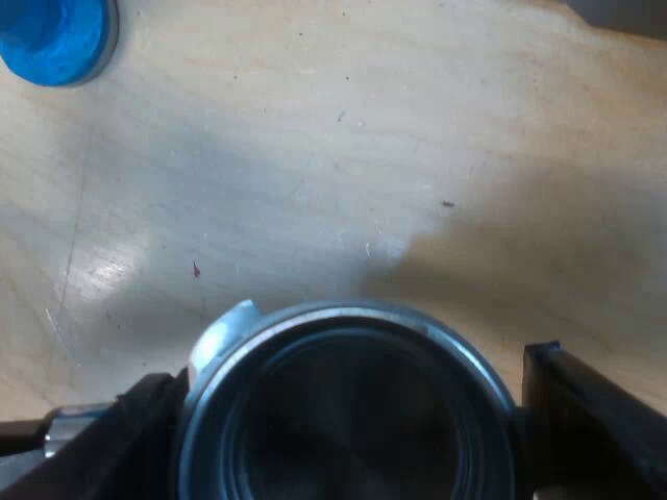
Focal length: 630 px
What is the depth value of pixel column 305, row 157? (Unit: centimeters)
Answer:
24.1cm.
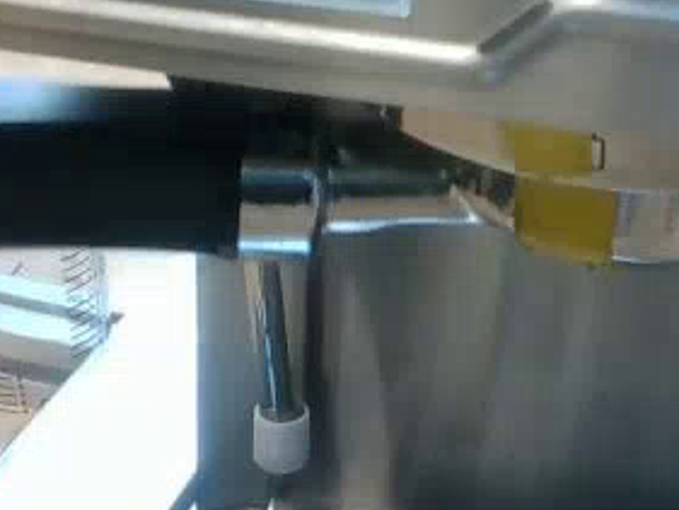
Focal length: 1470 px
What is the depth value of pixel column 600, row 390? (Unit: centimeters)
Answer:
31.1cm.
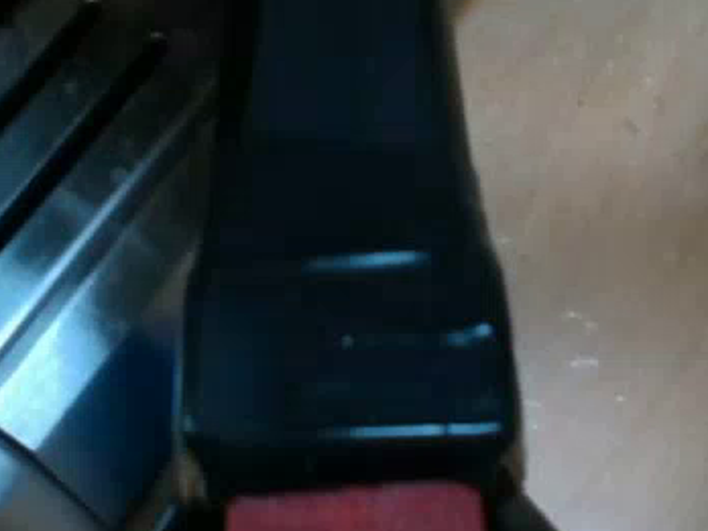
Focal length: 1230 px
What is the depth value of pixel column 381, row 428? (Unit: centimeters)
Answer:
8.8cm.
